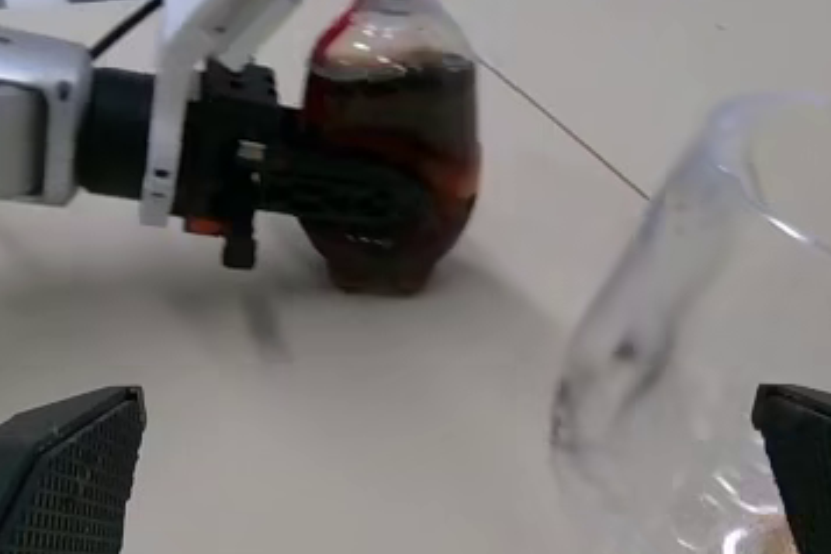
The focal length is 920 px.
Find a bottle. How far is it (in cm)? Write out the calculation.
Location: (392, 84)
Opposite edges: (305, 104), (475, 100)
Size in pixels = √((475 - 305)² + (104 - 100)²) = 170 px
True size ≈ 7.0 cm
Distance from the camera = focal length × true size / size in pixels = 920 × 7.0 / 170 = 37.9 cm
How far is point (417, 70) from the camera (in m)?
0.36
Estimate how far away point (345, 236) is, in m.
0.38
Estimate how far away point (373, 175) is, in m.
0.37
